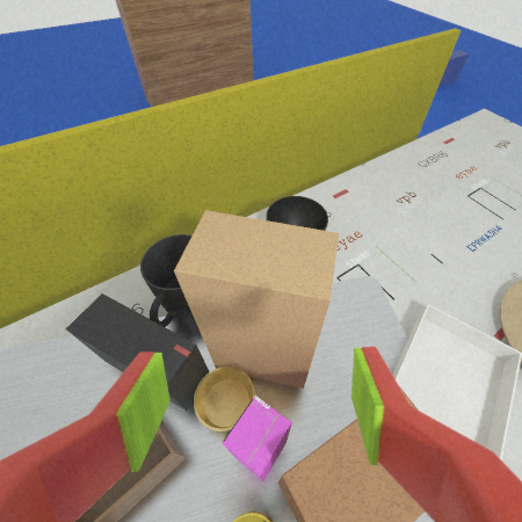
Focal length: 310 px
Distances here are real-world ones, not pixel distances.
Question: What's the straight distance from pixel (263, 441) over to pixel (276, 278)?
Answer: 14 centimeters

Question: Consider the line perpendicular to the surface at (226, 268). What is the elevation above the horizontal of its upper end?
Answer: 90 deg

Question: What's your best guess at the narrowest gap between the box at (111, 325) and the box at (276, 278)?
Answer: 1 centimeter

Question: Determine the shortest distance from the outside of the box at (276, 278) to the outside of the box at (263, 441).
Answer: 5 centimeters

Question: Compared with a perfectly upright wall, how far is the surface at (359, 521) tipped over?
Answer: 90 deg

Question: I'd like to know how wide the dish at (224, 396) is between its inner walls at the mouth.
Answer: 7 centimeters

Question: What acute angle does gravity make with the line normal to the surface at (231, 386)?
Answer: 1 deg

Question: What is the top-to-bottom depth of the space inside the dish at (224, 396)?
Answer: 3 centimeters

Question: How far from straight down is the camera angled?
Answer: 37 deg

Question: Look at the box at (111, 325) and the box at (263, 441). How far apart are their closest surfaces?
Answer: 8 centimeters

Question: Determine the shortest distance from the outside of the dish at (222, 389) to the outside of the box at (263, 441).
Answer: 1 centimeter

